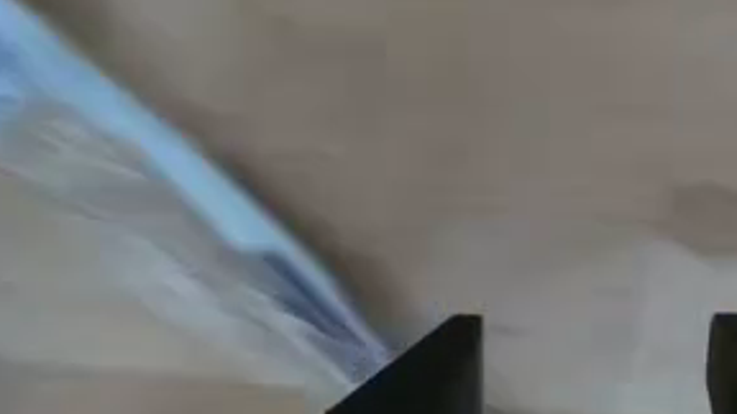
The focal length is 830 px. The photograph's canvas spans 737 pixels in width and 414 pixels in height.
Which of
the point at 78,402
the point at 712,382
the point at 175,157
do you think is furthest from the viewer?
the point at 78,402

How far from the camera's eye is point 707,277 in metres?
0.123

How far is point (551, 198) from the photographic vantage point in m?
0.119

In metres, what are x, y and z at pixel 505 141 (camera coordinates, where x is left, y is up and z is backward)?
(-0.019, 0.009, -0.116)

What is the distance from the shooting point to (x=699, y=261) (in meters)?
0.122

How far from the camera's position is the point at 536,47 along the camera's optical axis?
0.108m

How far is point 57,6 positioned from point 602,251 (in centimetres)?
8.2

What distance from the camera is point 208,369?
0.143 metres

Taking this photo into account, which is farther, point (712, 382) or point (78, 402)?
point (78, 402)

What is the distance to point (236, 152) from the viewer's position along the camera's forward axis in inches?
4.75

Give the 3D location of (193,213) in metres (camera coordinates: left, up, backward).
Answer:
(0.025, -0.001, -0.126)

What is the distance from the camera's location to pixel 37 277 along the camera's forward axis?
0.136 m

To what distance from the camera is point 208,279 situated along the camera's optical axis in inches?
5.22

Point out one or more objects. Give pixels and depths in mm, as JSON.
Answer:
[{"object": "wrapped white toothbrush", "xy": [78, 141], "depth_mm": 122}]

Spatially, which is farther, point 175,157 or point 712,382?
point 175,157

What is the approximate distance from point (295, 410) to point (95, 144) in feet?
0.182

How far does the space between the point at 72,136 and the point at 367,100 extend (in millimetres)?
40

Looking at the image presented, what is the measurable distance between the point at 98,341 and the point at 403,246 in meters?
0.052
